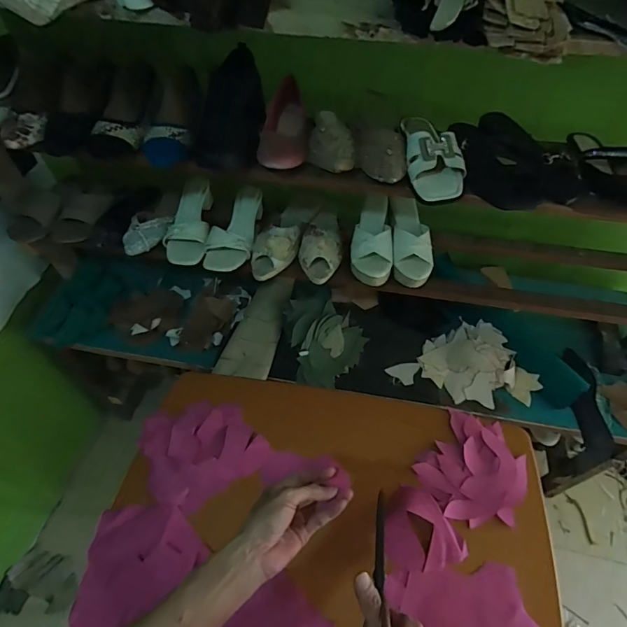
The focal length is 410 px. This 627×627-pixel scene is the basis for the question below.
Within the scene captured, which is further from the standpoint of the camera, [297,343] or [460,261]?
[460,261]

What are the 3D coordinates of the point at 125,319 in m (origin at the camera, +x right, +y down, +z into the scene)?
(-0.462, 0.015, 1.018)

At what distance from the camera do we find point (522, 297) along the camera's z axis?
1.013m

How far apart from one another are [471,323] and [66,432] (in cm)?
115.2

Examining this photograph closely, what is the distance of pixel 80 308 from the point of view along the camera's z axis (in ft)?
3.539

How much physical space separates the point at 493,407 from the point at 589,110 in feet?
2.190

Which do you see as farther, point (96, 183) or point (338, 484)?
point (96, 183)

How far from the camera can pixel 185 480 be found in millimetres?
736

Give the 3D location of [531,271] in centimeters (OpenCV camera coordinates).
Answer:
(63.3, -12.1, 120.2)

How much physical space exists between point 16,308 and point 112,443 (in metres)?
0.623

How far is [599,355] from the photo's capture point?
1.009 m

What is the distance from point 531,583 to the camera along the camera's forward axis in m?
0.649

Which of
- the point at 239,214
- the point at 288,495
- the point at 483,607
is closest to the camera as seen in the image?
the point at 288,495

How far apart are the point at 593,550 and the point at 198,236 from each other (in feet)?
4.814

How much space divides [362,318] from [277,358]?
0.804 ft

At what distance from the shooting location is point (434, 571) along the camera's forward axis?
65.5cm

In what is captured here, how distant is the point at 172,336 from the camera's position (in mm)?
1023

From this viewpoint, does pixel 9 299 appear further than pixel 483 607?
Yes

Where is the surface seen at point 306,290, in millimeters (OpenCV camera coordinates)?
(-20, -62, 1132)

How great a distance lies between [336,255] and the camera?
2.733 ft

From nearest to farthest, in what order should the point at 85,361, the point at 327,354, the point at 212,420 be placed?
the point at 212,420 → the point at 327,354 → the point at 85,361

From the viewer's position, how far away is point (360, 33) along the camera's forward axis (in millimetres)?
510

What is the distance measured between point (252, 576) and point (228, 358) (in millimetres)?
572
